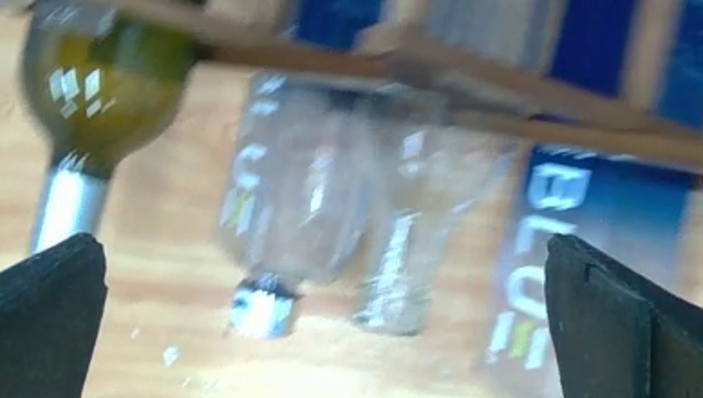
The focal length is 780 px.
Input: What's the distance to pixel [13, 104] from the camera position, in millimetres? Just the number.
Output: 546
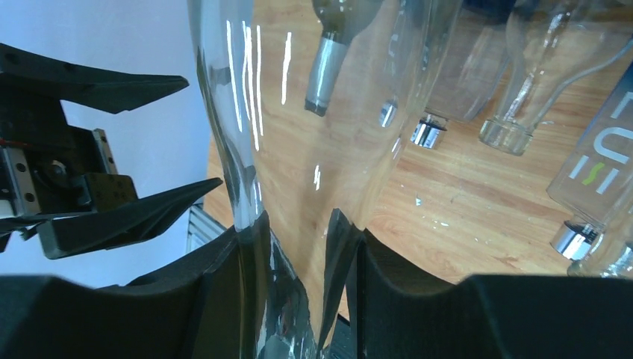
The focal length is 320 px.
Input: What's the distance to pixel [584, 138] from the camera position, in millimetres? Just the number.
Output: 236
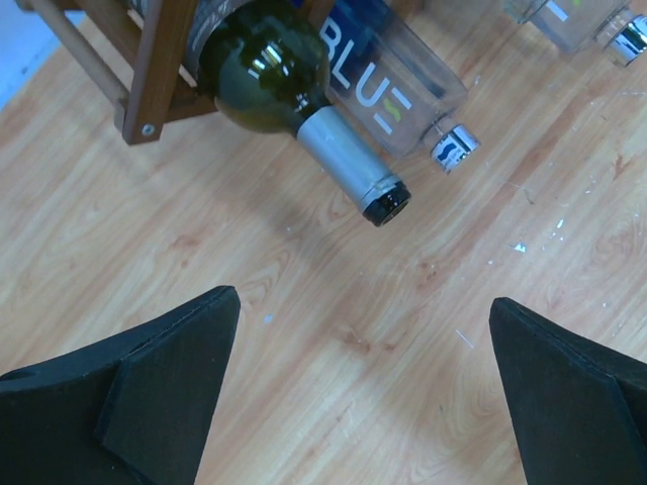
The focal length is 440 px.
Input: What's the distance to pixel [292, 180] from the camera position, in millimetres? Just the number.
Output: 412
